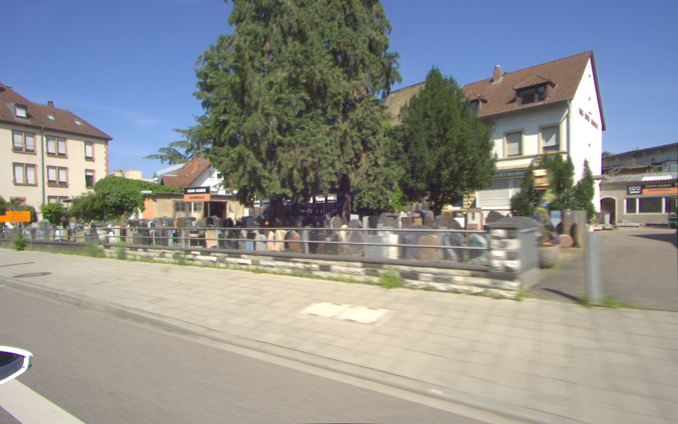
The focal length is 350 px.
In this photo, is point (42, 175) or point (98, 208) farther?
point (42, 175)

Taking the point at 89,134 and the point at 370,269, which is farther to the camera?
the point at 89,134

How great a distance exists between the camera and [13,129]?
122 ft

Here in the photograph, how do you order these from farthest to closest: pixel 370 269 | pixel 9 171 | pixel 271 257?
pixel 9 171
pixel 271 257
pixel 370 269

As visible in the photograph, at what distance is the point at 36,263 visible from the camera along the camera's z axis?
36.4 ft

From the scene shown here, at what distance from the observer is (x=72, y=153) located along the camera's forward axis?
42.1 metres

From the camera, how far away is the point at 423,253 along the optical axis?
786 centimetres

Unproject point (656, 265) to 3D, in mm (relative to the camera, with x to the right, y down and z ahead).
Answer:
(7226, 1022, 7905)

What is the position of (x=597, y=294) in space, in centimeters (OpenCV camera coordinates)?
(415, 117, 558)

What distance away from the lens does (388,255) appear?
830 centimetres

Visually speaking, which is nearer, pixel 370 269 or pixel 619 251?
pixel 370 269

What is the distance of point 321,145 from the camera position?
14949 millimetres

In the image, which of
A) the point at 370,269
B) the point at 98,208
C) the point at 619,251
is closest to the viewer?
the point at 370,269

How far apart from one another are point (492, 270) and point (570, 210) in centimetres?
1115

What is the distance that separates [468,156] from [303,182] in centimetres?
959

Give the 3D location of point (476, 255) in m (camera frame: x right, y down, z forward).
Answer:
(2.25, 0.58, 5.68)

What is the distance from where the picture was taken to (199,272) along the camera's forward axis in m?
8.53

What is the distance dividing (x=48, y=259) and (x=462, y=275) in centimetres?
1378

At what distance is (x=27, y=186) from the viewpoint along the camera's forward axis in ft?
124

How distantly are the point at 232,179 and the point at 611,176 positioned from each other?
125 ft

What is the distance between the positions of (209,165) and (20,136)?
125 feet

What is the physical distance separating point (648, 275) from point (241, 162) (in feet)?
35.9

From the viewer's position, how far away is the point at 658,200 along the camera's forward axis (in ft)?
87.2
